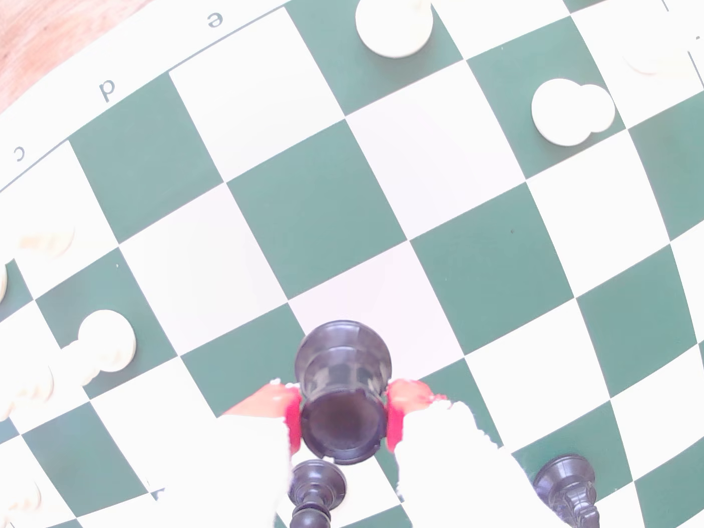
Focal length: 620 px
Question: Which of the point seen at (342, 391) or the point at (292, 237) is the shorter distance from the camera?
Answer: The point seen at (342, 391)

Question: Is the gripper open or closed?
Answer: Closed around a dark piece

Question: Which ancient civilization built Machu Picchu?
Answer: The Inca

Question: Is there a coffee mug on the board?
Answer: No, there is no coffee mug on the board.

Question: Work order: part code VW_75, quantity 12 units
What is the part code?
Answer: VW_75

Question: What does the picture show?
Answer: A gripper with red-tipped fingers is at a dark chess piece on a green and white board, with other light and dark pieces around it.

